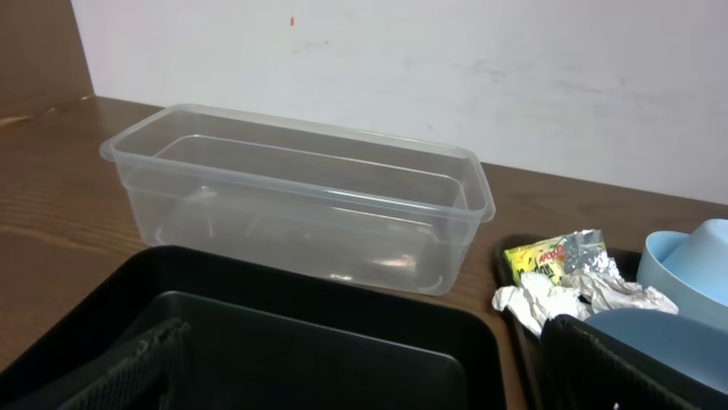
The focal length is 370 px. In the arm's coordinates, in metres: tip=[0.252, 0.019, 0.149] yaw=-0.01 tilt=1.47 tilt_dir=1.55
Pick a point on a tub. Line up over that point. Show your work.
Tub: pixel (295, 195)
Spot straight below the gripper: below the picture
Error right in the picture ~ -0.047 m
Error up in the picture ~ 0.200 m
Picture right, in the arm's axes = (cos(yaw), sin(yaw)) = (cos(-0.01), sin(-0.01)) = (1.000, -0.010)
Picture up, in the arm's axes = (-sin(yaw), cos(yaw)) = (0.010, 1.000)
Move = error right * picture right + error up * picture up = -0.047 * (1.000, -0.010) + 0.200 * (0.010, 1.000) = (-0.045, 0.200) m
Goal = tip + move = (0.252, 0.019) + (-0.045, 0.200) = (0.207, 0.219) m
Length of the move = sqrt((-0.045)**2 + 0.200**2) = 0.205 m
Already lined up (within 0.02 m)? 0.205 >= 0.02, so no
